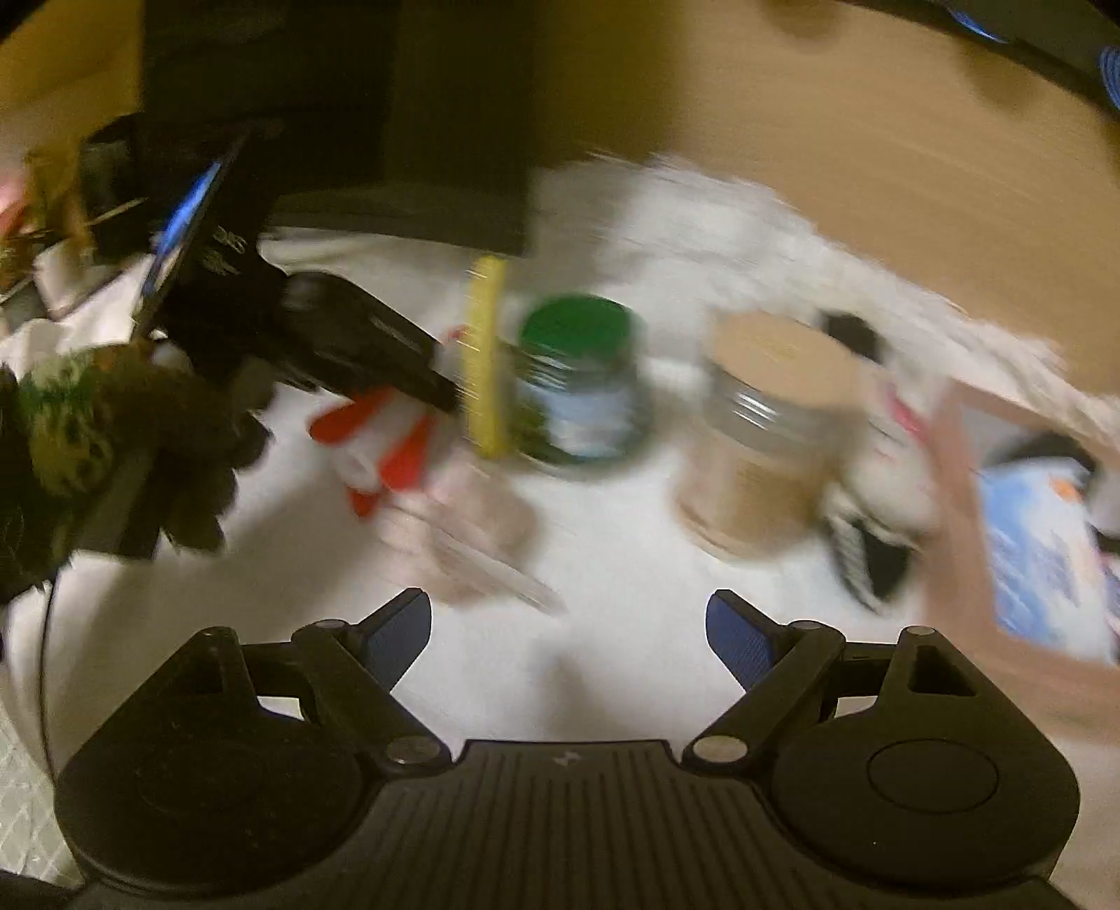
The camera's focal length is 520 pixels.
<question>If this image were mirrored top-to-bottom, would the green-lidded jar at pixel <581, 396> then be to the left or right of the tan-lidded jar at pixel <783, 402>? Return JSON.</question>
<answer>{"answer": "left"}</answer>
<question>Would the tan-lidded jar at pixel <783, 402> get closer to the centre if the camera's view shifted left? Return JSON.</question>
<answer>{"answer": "no"}</answer>
